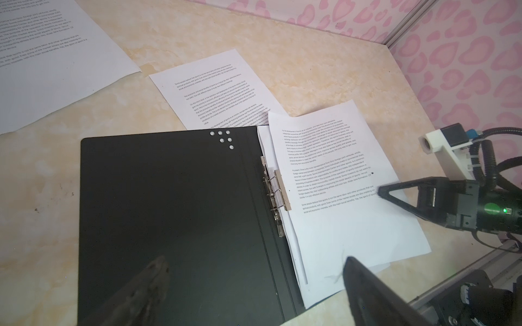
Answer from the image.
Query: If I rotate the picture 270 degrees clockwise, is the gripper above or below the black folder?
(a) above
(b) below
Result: (a)
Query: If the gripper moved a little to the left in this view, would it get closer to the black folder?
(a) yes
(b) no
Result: (a)
